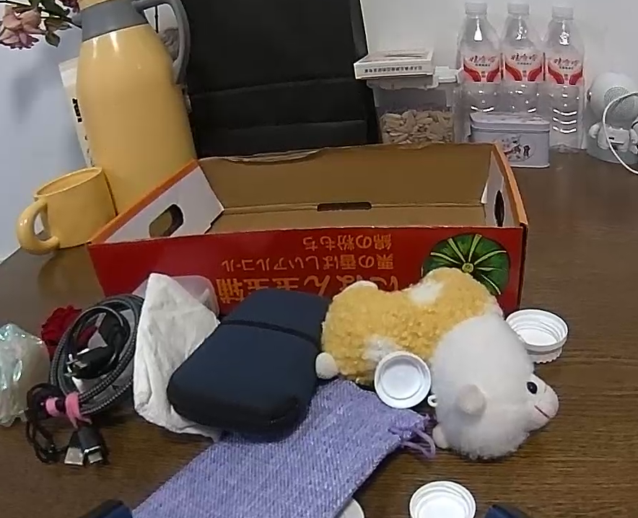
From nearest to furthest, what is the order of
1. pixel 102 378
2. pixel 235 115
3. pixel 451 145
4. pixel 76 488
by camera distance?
pixel 76 488
pixel 102 378
pixel 451 145
pixel 235 115

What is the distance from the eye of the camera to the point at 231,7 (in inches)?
27.51

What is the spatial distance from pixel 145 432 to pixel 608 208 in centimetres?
51.6

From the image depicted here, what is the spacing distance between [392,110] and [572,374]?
19.24 inches

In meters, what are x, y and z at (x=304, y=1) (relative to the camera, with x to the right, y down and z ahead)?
(-0.018, -0.354, 0.669)

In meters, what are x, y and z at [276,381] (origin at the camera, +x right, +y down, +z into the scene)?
(-0.021, 0.062, 0.267)

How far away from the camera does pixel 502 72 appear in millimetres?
712

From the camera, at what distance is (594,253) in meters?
0.44

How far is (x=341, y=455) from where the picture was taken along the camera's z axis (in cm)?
23.6

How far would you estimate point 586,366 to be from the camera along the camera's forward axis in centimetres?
30.3

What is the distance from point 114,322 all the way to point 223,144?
20.29 inches

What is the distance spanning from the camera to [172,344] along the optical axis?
0.30 meters

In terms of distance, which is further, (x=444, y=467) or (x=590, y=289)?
(x=590, y=289)

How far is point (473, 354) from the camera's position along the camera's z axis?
254 millimetres

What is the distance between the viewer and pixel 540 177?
2.107 feet

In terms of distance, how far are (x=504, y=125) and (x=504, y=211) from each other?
0.30m

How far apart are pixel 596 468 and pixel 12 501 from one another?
0.33 metres

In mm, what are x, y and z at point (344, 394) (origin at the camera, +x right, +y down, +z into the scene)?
(14, 72, 281)

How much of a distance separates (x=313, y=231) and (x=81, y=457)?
0.20m

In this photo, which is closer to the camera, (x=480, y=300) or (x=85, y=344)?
(x=480, y=300)

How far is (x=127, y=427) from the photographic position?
0.30m

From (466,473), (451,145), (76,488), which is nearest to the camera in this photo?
(466,473)

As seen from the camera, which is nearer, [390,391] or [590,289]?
[390,391]
